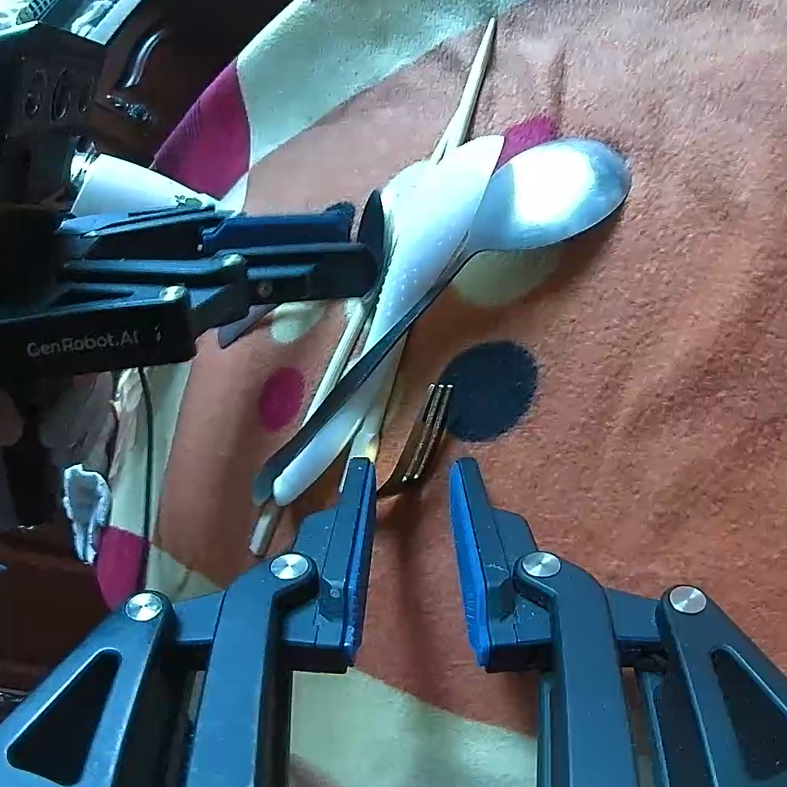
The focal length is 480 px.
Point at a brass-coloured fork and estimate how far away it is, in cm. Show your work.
Pixel: (428, 431)
Edges: (394, 495), (450, 385)
Apparent size = sqrt((450 - 394)^2 + (495 - 385)^2) = 123 px
Actual size ≈ 3.7 cm
Depth = focal length * actual size / apparent size = 480 * 3.7 / 123 = 14.4 cm
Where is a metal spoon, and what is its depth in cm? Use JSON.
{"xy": [557, 188], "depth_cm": 12.8}
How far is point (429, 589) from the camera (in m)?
0.12
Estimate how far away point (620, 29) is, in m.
0.13
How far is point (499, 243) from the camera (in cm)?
13.5
